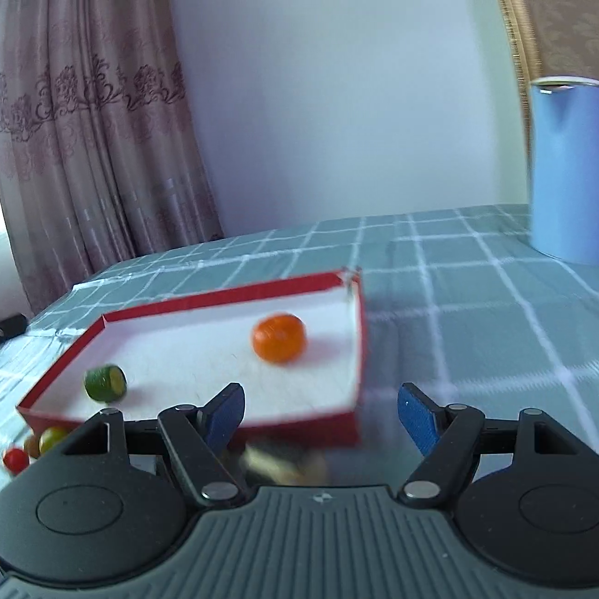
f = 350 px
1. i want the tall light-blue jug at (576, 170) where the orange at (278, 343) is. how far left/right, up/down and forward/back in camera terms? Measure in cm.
34.1 to the left, 19.5 down, 3.1 back
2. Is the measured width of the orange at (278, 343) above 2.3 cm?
yes
